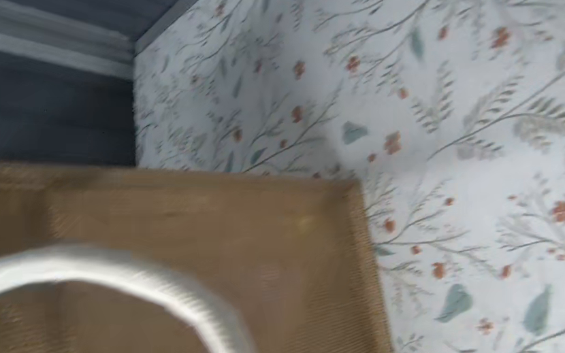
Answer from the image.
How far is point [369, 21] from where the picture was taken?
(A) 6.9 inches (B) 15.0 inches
(B) 15.0 inches
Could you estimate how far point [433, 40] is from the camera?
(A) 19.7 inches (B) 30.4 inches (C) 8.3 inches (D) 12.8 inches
(D) 12.8 inches
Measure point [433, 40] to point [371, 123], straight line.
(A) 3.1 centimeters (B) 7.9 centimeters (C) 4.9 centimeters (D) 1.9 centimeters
(B) 7.9 centimeters
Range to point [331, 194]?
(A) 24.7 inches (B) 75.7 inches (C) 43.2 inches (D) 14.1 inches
(D) 14.1 inches
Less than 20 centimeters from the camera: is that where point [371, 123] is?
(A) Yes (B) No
(B) No
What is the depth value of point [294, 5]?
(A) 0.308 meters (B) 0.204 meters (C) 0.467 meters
(C) 0.467 meters
